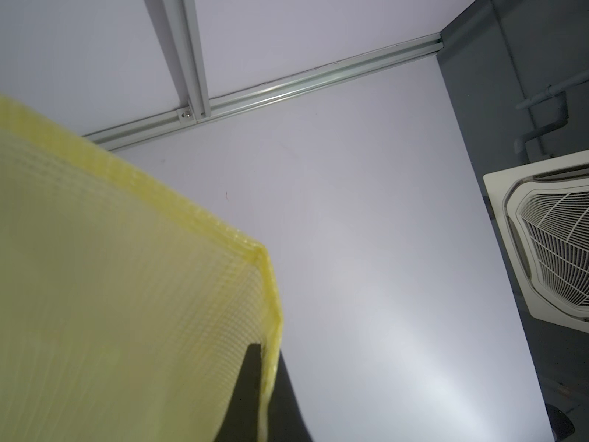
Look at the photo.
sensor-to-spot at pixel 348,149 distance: 58 cm
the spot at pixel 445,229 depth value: 64 cm
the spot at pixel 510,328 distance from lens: 68 cm
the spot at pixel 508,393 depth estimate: 67 cm
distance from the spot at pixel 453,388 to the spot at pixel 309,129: 66 cm
